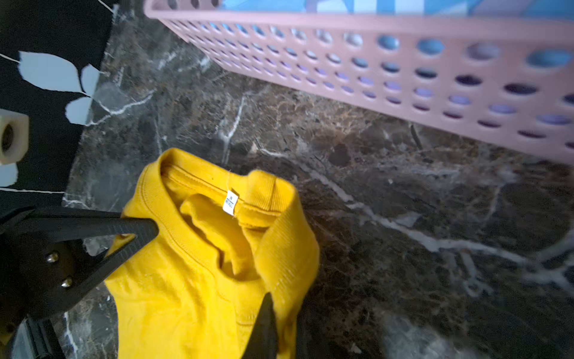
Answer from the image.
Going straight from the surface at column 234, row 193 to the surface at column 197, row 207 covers 1.4 inches.
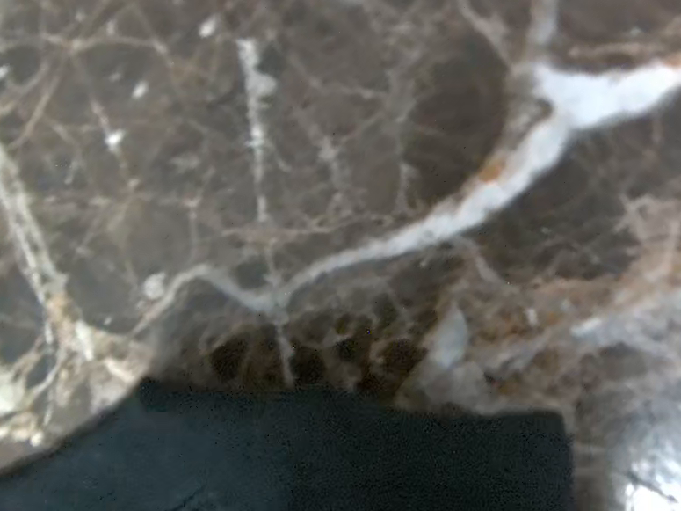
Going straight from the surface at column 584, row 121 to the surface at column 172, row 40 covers 2.5 inches.
